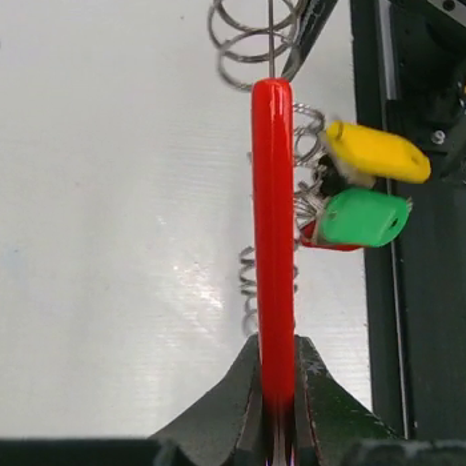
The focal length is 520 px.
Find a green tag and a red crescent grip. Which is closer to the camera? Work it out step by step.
Green tag: at (361, 216), depth ≈ 21.3 cm
Red crescent grip: at (273, 163), depth ≈ 8.1 cm
Comparison: 8.1 < 21.3
Answer: red crescent grip
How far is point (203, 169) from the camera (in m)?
0.479
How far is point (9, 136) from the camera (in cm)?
45.0
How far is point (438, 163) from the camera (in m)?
0.534
